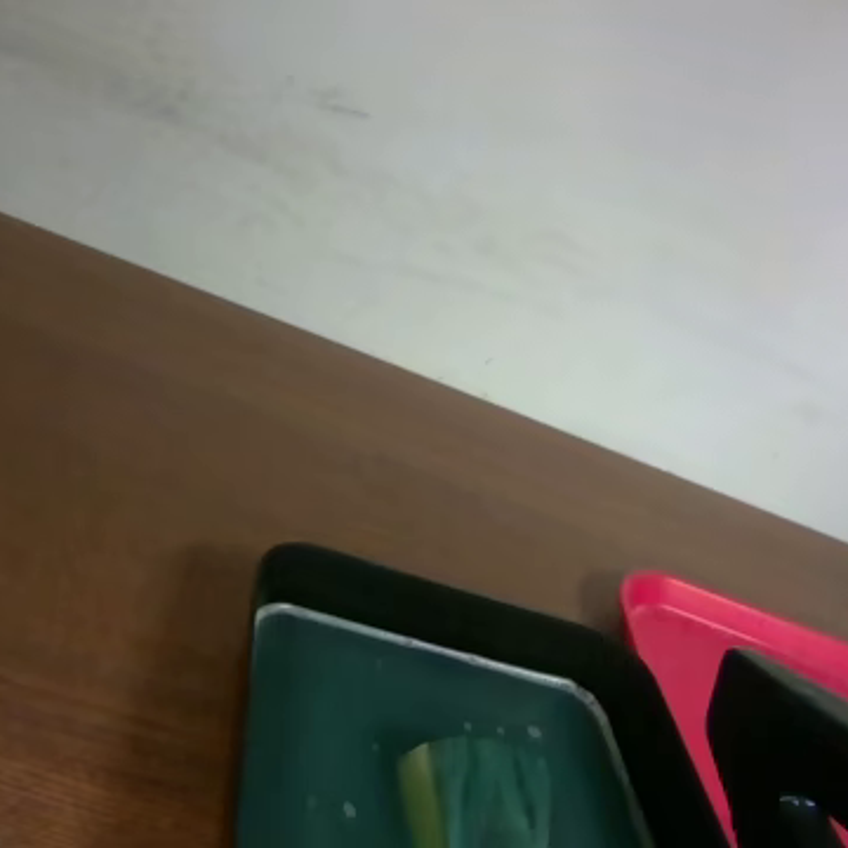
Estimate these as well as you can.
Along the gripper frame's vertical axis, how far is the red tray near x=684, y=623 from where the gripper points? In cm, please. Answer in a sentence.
In the gripper's frame, the vertical correction needed to align with the red tray near x=684, y=623 is 24.4 cm down.

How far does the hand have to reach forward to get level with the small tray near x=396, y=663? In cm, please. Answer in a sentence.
The small tray near x=396, y=663 lies ahead of the gripper tips, along the gripper axis, by 19.0 cm.

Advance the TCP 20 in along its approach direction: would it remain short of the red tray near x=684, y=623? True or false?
false

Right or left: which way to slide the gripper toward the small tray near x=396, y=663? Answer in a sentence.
With the gripper as reference, the small tray near x=396, y=663 sits to the right.

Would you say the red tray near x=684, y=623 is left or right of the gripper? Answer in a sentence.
To grasp the red tray near x=684, y=623, the jaws have to slide right.

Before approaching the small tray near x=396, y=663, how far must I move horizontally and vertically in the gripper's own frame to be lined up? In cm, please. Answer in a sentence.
The alignment correction needed for the small tray near x=396, y=663 in the gripper's frame is 2.6 cm to the right and 17.4 cm down.

